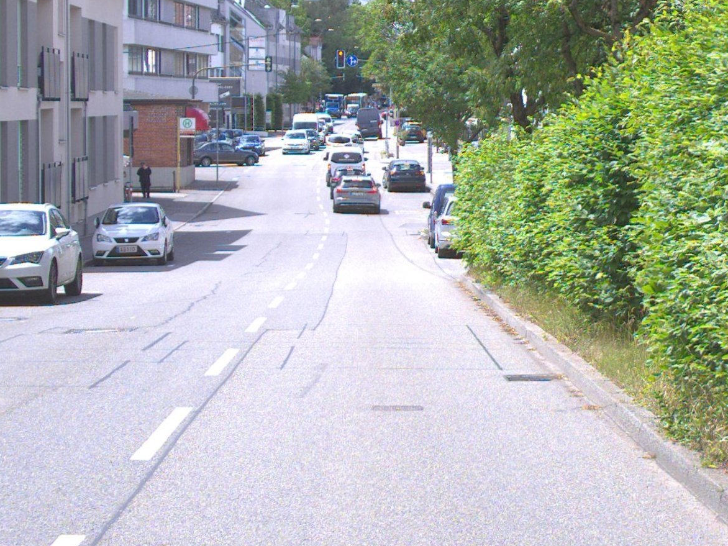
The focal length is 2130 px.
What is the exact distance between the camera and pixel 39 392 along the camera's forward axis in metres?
16.6

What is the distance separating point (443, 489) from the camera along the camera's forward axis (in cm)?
1134

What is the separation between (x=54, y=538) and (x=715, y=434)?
12.7ft

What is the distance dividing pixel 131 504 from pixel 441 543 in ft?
6.82

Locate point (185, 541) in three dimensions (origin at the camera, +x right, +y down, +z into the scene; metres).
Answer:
(-0.81, 1.21, 9.72)

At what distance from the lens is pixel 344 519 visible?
1026cm

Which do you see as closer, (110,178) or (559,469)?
(559,469)

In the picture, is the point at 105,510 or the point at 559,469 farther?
the point at 559,469

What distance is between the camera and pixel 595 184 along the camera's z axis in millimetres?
19255

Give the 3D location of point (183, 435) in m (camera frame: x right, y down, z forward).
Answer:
(-1.17, 1.05, 13.83)

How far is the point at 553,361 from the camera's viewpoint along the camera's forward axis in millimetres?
19815

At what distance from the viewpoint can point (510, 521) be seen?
10238 mm

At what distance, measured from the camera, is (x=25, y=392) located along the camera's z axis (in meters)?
16.7

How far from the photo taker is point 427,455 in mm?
12782

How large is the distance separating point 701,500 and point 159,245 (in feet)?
125

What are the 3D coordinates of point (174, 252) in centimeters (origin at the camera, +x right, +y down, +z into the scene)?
(-433, -47, 4873)

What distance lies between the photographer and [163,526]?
1018cm

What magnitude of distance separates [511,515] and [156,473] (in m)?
2.59

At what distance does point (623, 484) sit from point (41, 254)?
2005 cm

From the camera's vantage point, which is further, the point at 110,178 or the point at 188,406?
the point at 110,178

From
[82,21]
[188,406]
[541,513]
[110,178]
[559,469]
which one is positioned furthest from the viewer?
[110,178]

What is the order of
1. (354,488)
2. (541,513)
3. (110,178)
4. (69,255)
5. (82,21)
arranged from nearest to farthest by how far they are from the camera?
1. (541,513)
2. (354,488)
3. (69,255)
4. (82,21)
5. (110,178)

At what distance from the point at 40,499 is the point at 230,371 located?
7874mm
